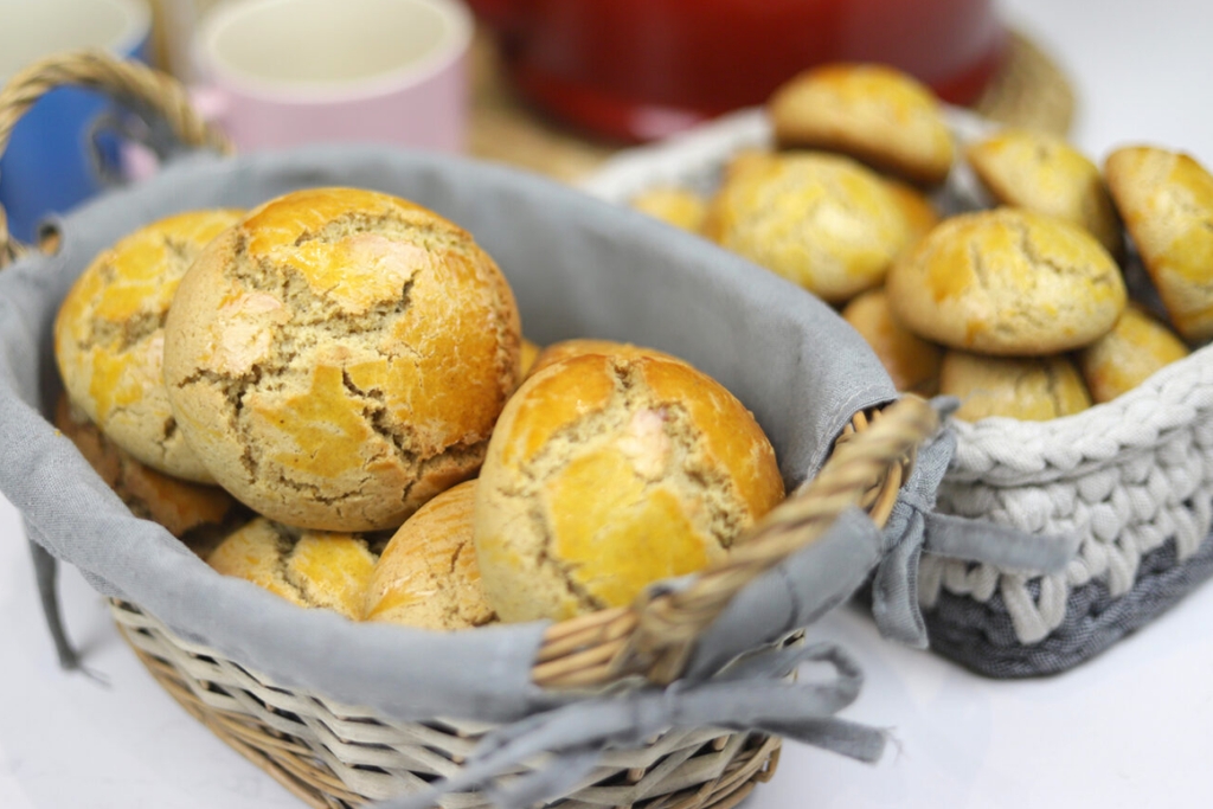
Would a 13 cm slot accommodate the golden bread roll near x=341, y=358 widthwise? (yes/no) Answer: yes
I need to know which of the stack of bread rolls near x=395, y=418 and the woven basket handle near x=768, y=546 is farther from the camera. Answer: the stack of bread rolls
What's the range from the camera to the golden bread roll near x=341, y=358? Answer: 30.5 cm
